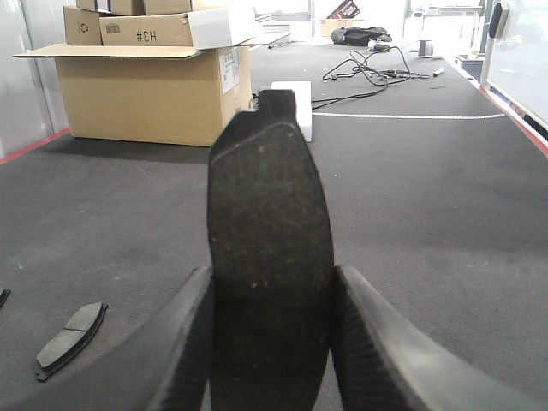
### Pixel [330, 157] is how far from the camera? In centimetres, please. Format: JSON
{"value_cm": 102.4}

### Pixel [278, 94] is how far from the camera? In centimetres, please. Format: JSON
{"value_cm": 11.8}

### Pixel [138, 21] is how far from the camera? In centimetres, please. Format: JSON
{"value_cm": 104.4}

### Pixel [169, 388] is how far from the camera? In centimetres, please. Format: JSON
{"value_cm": 6.9}

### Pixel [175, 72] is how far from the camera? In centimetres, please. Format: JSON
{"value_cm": 103.5}

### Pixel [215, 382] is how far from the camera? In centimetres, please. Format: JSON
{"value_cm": 12.4}

